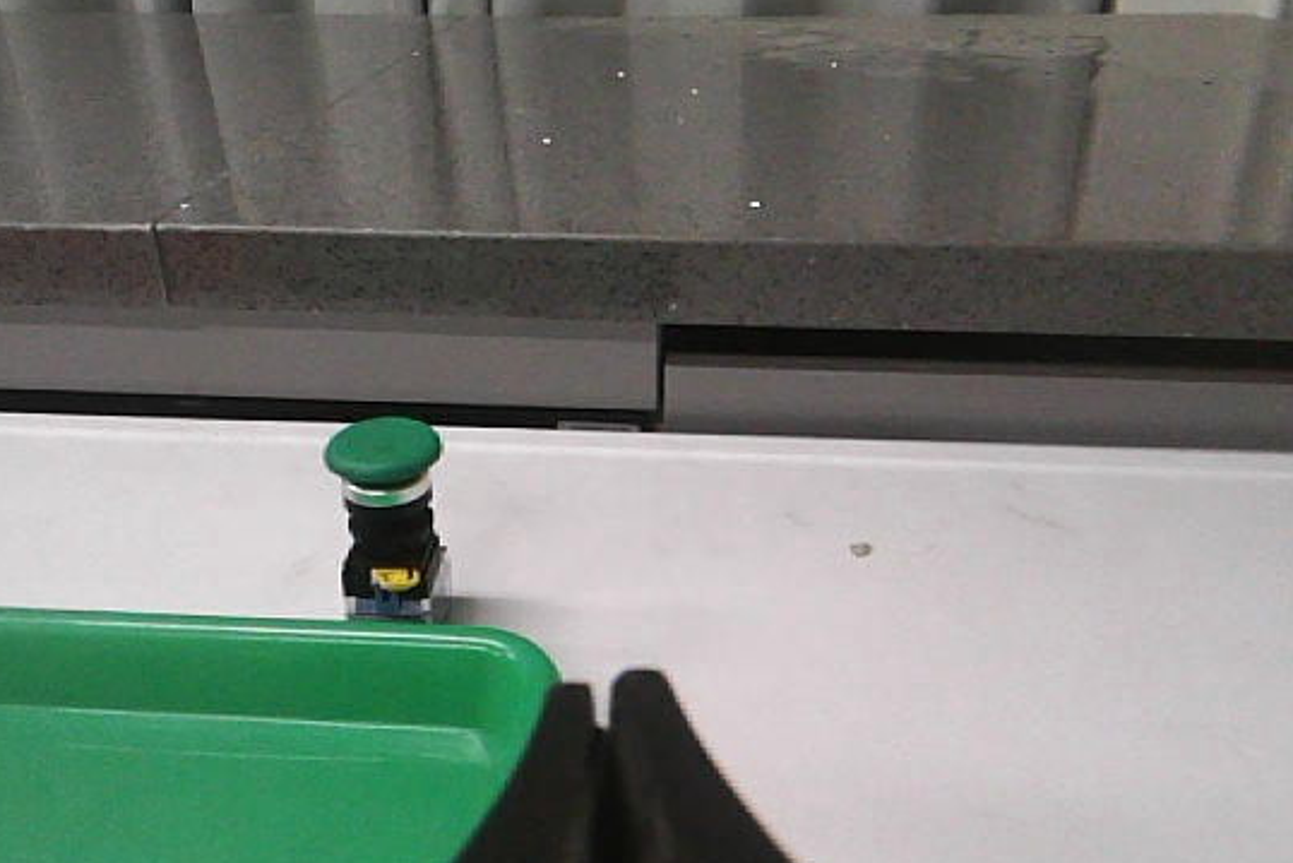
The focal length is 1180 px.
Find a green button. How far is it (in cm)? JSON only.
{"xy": [376, 453], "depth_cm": 38.4}
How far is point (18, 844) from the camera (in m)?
0.34
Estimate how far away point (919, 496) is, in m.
0.50
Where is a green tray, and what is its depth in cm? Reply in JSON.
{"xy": [126, 830], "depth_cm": 34.2}
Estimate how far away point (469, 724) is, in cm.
37.5
